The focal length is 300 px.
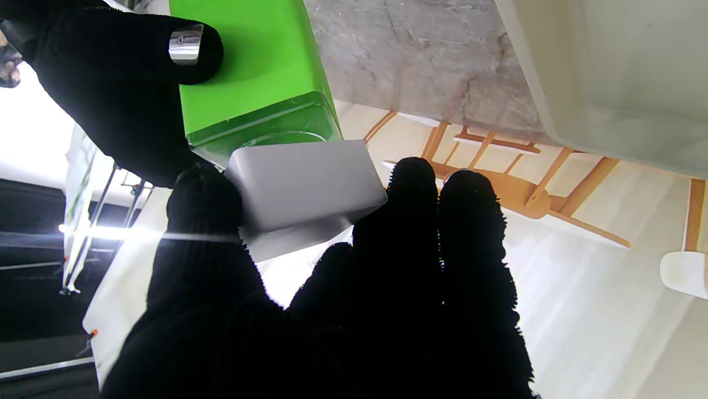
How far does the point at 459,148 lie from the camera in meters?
0.569

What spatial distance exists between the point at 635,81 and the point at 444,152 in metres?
0.334

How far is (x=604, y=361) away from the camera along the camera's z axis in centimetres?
30.9

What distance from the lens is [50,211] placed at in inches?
129.79

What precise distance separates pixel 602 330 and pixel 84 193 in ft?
6.870

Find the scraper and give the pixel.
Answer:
(303, 183)

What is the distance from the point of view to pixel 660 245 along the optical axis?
33.1 cm

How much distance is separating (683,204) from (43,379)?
3.251 m

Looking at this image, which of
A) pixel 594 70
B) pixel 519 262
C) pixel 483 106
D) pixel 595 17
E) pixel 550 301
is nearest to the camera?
pixel 595 17

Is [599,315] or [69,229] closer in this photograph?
[599,315]

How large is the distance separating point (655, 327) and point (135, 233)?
1.387 metres

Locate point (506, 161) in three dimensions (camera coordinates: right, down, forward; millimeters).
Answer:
(266, -69, 498)

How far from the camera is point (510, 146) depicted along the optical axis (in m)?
0.506

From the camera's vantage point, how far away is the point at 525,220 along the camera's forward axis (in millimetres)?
427

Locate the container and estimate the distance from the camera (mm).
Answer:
(254, 61), 135 mm

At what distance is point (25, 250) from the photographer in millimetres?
2981

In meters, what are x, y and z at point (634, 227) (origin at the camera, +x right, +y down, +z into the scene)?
(0.342, 0.028, 0.353)

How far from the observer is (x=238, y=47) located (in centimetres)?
13.7

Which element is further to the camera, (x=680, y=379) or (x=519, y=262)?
(x=519, y=262)
